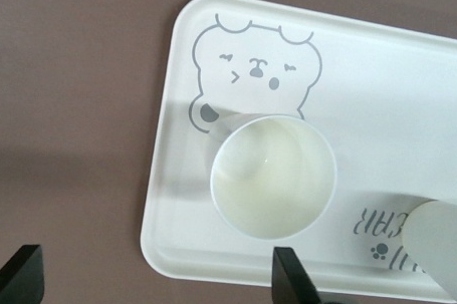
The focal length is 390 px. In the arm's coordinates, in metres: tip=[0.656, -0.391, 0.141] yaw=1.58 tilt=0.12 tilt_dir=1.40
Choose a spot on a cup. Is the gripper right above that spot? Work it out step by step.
Cup: at (273, 169)
Spot straight below the gripper: (148, 183)
Gap right in the picture ≈ 0.098 m
Gap up in the picture ≈ 0.008 m
Picture right, in the arm's axes = (cos(yaw), sin(yaw)) = (cos(1.58), sin(1.58)) = (-0.009, 1.000)
Picture up, in the arm's axes = (-sin(yaw), cos(yaw)) = (-1.000, -0.009)
Move = gap right * picture right + gap up * picture up = 0.098 * (-0.009, 1.000) + 0.008 * (-1.000, -0.009) = (-0.009, 0.098) m
Goal = tip + move = (0.656, -0.391) + (-0.009, 0.098) = (0.647, -0.293) m
Length of the move = sqrt((-0.009)^2 + 0.098^2) = 0.098 m
Lined up (within 0.02 m)? 0.098 >= 0.02, so no
